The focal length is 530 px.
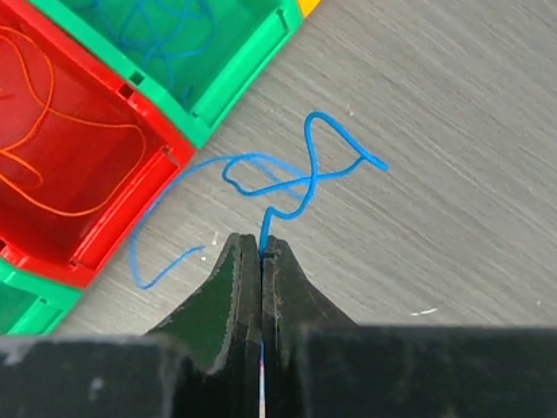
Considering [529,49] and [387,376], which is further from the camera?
[529,49]

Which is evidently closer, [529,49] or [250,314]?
[250,314]

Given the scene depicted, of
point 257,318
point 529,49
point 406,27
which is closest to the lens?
point 257,318

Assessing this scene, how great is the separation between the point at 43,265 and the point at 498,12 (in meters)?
0.407

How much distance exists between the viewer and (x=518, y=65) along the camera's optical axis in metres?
0.455

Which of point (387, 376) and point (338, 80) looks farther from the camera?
point (338, 80)

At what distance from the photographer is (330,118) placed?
1.367 ft

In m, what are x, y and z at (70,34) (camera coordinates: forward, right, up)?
(0.294, -0.118, 0.099)

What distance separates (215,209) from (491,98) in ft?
0.829

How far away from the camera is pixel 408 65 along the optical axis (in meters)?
0.430

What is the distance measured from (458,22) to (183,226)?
0.928ft

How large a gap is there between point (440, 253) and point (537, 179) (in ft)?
0.372

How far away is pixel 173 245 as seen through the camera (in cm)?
39.4

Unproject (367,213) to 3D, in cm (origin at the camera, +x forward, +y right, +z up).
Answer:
(42.9, 7.1, -0.3)

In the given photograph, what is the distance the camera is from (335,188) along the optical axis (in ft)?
1.383

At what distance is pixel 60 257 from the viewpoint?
13.25 inches

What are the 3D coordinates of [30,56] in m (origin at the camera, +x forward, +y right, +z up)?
(0.357, -0.171, 0.105)

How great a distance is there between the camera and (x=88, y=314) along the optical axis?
0.383 m

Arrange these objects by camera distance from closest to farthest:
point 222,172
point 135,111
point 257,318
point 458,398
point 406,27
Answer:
point 458,398 < point 257,318 < point 135,111 < point 222,172 < point 406,27

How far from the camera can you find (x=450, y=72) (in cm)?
43.9

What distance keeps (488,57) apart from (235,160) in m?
0.235

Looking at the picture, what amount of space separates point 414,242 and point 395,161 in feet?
0.226

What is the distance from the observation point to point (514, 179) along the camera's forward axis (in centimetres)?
46.0
